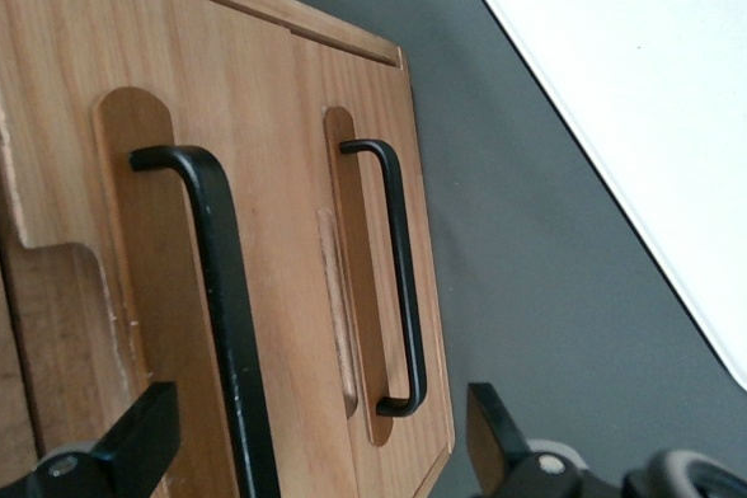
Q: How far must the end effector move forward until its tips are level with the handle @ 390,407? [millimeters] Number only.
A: 138
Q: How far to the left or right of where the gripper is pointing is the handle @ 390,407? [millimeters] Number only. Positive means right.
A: +36
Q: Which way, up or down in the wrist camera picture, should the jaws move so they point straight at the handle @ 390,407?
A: down
